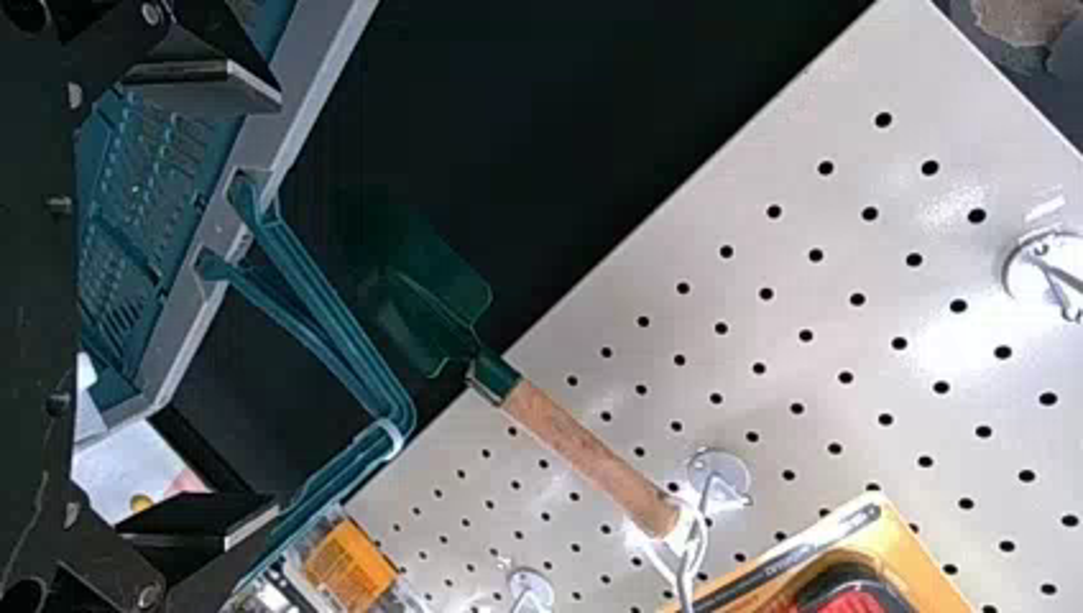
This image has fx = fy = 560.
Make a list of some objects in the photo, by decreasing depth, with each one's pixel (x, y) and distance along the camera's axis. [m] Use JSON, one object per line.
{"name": "metal pegboard hook", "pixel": [721, 478], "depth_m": 0.311}
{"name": "white pegboard", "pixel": [823, 305], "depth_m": 0.270}
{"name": "orange box", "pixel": [867, 535], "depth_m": 0.234}

